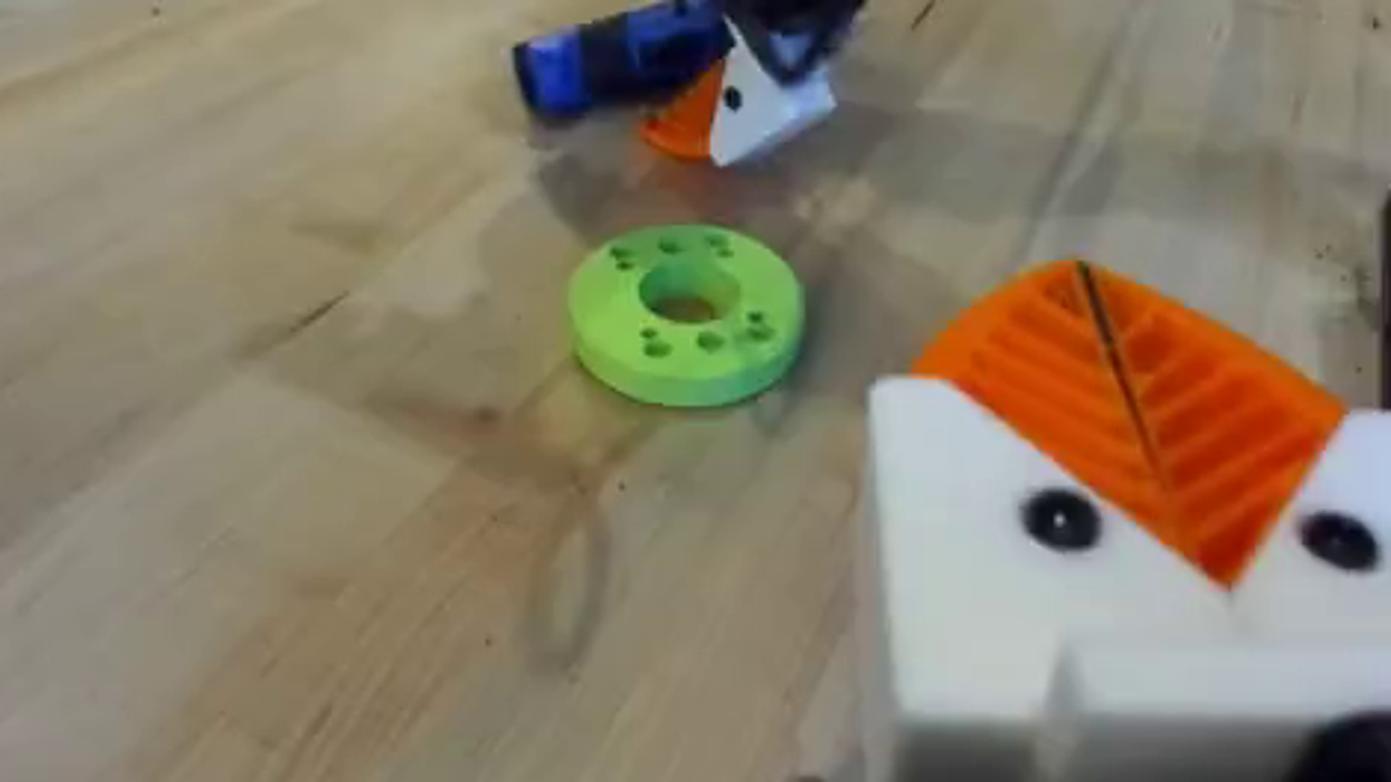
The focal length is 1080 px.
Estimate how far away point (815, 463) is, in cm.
37.5
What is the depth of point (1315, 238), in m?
0.528
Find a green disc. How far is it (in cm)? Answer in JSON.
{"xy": [688, 294], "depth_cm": 42.8}
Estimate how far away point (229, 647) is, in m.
0.296
